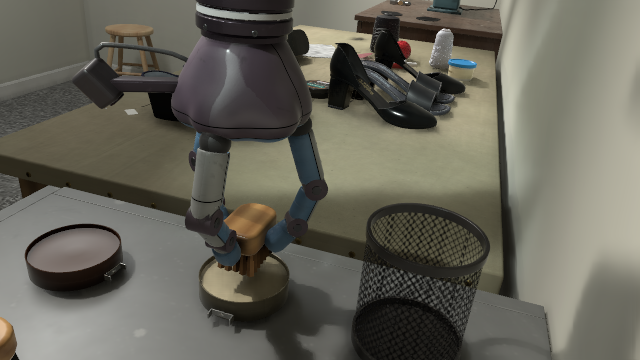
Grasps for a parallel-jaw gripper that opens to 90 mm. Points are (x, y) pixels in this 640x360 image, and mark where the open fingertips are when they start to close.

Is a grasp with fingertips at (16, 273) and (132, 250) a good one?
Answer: Yes

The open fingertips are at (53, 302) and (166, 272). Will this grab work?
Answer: No

